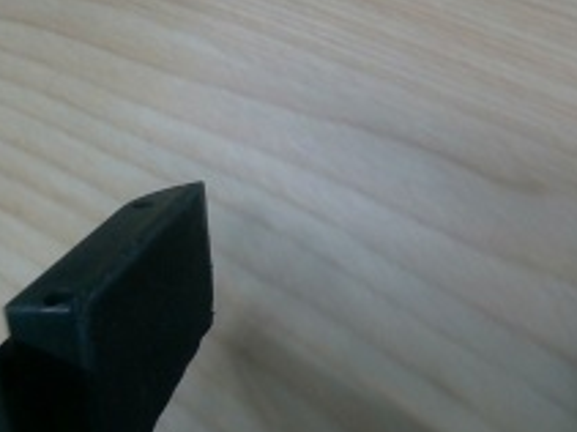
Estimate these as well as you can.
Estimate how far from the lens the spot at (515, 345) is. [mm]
~100 mm
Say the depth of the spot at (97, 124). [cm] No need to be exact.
~14 cm
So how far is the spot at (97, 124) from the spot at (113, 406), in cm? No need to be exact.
~8 cm
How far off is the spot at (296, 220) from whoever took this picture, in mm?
~119 mm
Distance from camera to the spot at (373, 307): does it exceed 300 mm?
no
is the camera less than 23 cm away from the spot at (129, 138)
yes
